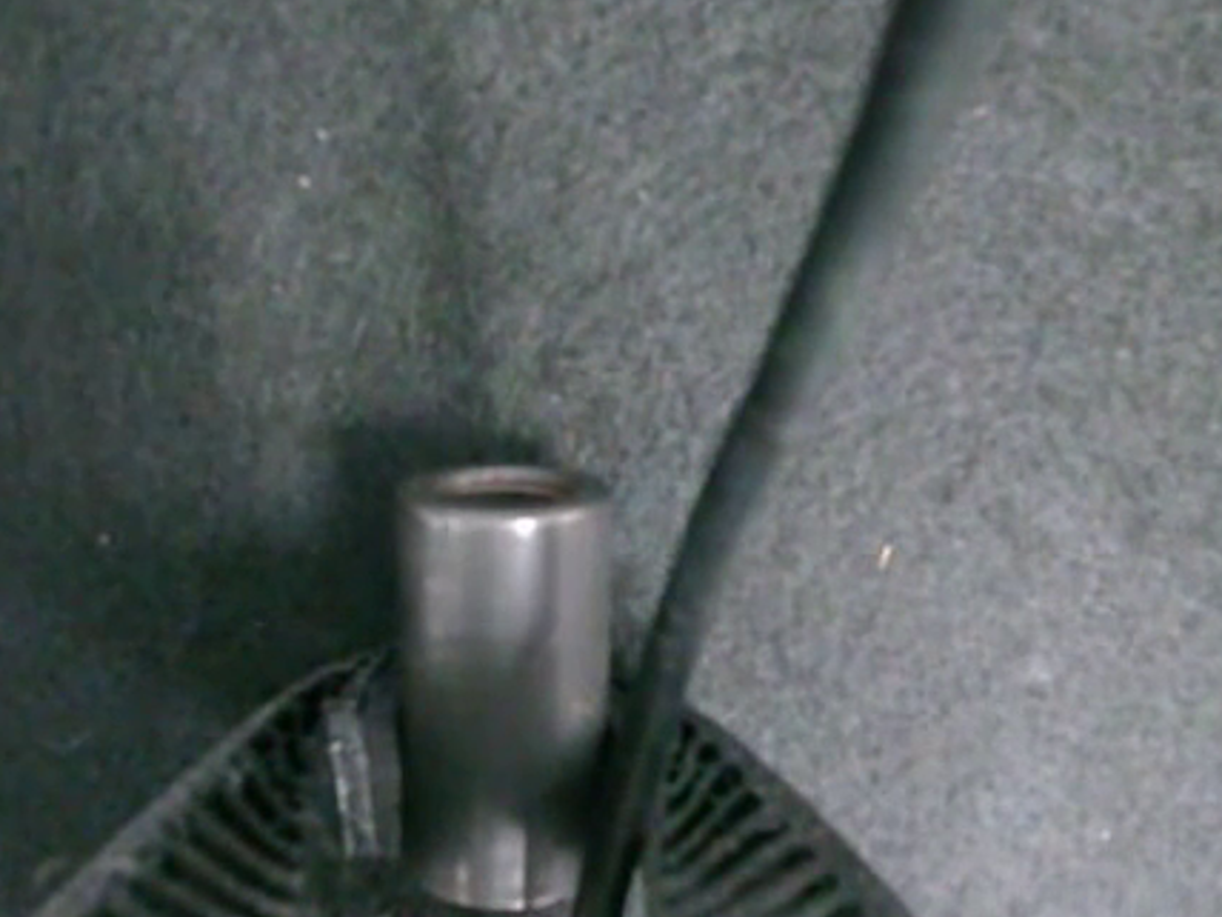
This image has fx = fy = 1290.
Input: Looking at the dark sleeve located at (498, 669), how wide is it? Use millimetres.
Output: approx. 17 mm
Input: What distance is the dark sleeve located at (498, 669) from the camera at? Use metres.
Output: approx. 0.105 m
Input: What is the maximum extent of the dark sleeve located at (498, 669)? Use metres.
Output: approx. 0.038 m
